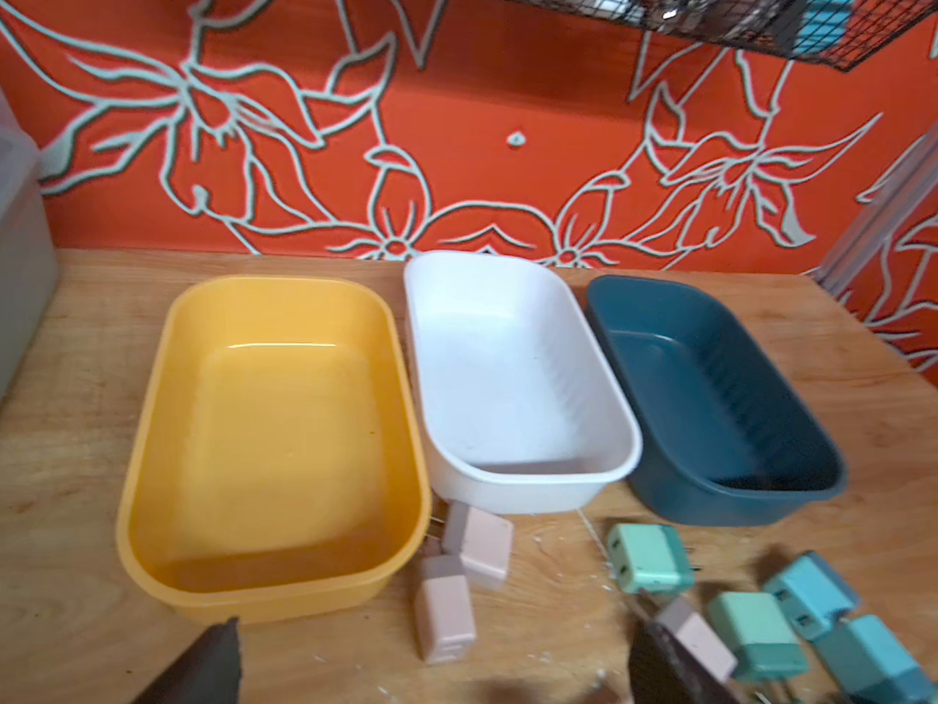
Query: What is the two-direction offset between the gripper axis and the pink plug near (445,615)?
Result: 9 millimeters right, 146 millimeters down.
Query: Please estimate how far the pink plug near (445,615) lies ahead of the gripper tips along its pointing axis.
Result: 120 millimeters forward.
